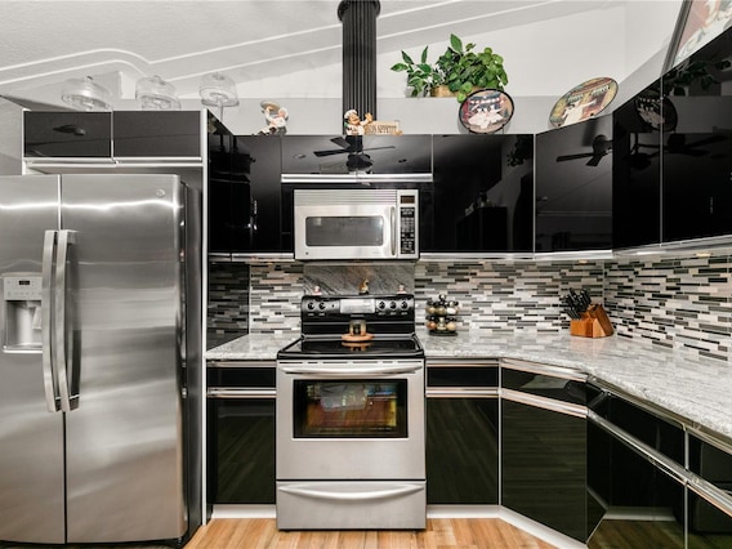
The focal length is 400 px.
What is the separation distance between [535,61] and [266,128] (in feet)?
6.29

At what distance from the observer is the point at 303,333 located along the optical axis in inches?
103

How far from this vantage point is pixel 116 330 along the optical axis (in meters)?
1.87

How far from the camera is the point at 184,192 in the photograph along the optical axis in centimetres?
196

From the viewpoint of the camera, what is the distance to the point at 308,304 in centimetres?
259

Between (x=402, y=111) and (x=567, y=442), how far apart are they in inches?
86.0

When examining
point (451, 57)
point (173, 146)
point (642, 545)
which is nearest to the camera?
point (642, 545)

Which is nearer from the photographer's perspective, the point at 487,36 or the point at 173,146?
the point at 173,146

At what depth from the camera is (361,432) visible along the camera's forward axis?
6.61 feet

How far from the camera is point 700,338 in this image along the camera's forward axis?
1847mm

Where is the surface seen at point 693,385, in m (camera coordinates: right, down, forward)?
(1.14, 0.39, 1.33)

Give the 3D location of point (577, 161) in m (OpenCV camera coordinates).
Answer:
(1.14, -0.61, 2.09)

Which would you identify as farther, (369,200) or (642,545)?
(369,200)

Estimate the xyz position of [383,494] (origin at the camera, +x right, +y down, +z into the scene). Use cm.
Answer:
(9, 109, 198)

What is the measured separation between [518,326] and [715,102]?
169 centimetres

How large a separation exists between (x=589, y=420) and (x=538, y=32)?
2.57 metres

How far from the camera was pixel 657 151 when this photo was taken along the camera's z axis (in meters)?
1.55

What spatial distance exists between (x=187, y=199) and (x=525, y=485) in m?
2.17

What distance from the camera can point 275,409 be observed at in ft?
6.80

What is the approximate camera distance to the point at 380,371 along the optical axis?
1.99 metres

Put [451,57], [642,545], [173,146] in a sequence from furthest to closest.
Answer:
[451,57], [173,146], [642,545]

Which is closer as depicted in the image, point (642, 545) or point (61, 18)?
point (642, 545)

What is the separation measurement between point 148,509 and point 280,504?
60 centimetres
